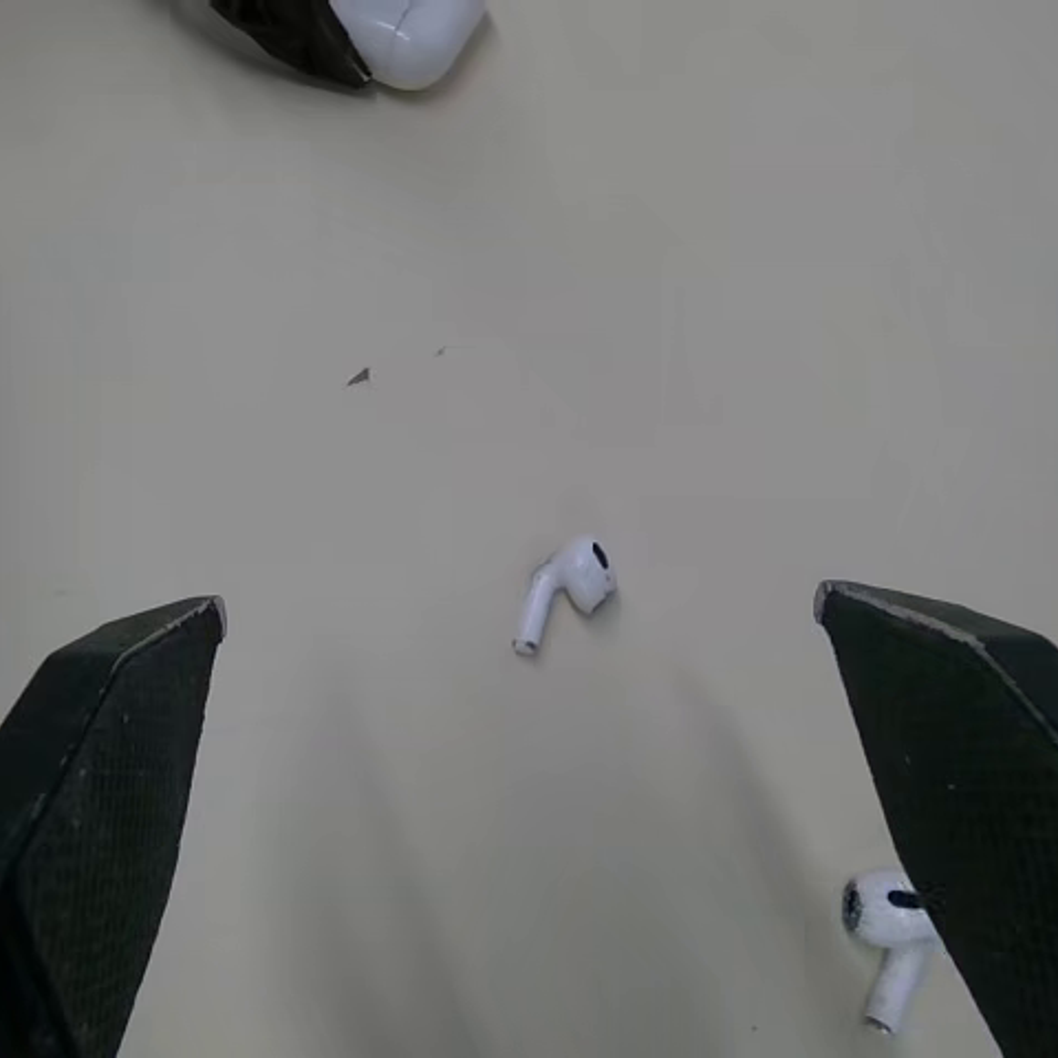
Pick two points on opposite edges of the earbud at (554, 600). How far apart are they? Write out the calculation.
Actual size ≈ 2.7 cm
Edge pixels: (516, 635), (604, 555)
Apparent size = √((604 − 516)² + (635 − 555)²) = 119 px
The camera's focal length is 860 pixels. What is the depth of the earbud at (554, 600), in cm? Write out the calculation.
Distance from the camera = focal length × actual size / apparent size = 860 × 2.7 / 119 = 19.5 cm
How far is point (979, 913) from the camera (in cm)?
7.3
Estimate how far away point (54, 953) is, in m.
0.060
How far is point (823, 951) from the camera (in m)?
0.160
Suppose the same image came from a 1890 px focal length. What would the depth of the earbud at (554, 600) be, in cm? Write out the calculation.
Distance from the camera = focal length × actual size / apparent size = 1890 × 2.7 / 119 = 42.9 cm
